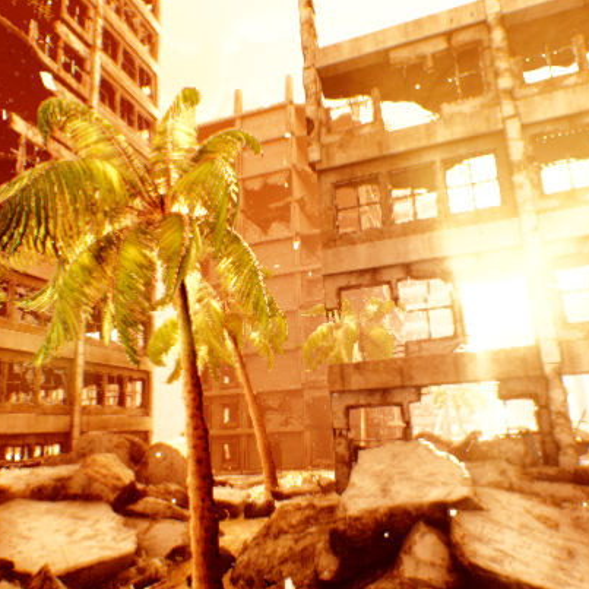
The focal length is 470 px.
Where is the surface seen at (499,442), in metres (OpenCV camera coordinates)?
(4.45, 3.22, 9.79)

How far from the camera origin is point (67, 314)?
775 centimetres

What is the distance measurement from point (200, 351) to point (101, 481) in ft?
39.4

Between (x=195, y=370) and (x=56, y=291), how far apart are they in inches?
172

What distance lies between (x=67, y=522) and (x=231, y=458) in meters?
34.1

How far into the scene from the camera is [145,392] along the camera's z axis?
24101 mm

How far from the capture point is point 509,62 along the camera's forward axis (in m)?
11.8

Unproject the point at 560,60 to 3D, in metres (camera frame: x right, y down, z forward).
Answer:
(7.88, -6.86, 13.97)

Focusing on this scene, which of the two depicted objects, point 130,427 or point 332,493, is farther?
point 130,427

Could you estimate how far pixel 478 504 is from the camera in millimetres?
7247

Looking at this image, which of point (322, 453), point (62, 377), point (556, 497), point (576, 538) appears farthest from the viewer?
point (322, 453)

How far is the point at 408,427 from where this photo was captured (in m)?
10.6

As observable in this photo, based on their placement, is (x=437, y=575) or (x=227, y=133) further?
(x=227, y=133)

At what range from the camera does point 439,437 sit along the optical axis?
17968mm

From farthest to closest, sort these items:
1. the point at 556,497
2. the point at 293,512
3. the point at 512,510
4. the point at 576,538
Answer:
the point at 293,512 → the point at 556,497 → the point at 512,510 → the point at 576,538

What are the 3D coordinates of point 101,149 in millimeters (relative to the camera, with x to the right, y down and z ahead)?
(-3201, -2383, 8115)

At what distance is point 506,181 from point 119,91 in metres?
22.1

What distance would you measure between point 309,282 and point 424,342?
2961 cm

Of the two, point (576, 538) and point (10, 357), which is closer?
point (576, 538)

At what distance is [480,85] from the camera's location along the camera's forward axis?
14.8 m

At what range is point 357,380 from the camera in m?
11.1

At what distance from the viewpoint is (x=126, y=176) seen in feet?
23.5

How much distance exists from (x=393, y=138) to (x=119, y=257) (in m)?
8.16
